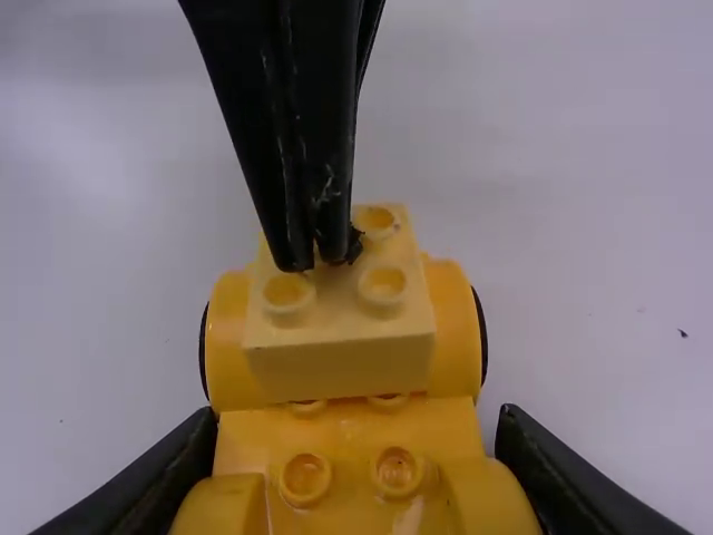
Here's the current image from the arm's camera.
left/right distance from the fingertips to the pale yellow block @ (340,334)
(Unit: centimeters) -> The lateral offset of the pale yellow block @ (340,334) from the gripper fingertips is 0.4 cm to the left.
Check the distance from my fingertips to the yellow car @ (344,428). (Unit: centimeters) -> The gap between the jaw tips and the yellow car @ (344,428) is about 1.1 cm.
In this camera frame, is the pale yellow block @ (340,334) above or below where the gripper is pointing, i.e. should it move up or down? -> For the jaws to point directly at the pale yellow block @ (340,334), the camera frame direction is up.
